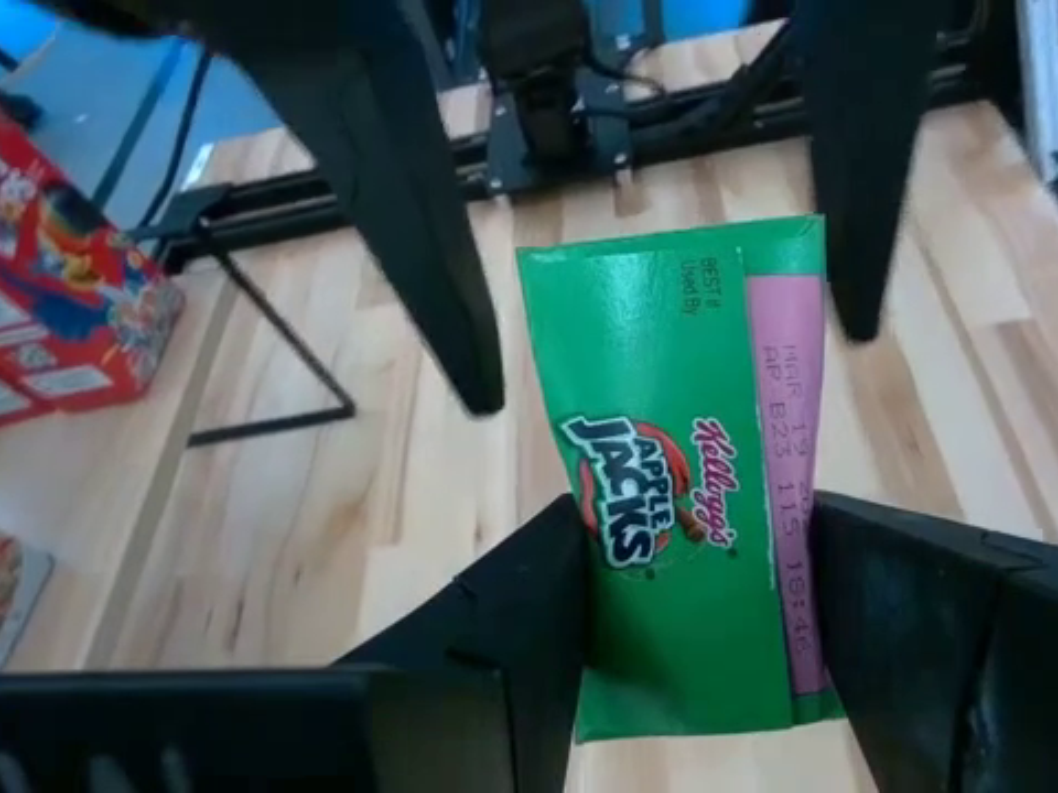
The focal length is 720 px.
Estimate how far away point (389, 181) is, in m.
0.102
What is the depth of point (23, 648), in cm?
27.3
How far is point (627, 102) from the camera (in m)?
0.644
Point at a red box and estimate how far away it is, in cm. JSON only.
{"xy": [38, 287], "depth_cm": 29.4}
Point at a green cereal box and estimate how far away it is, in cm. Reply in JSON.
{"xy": [675, 318], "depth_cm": 9.7}
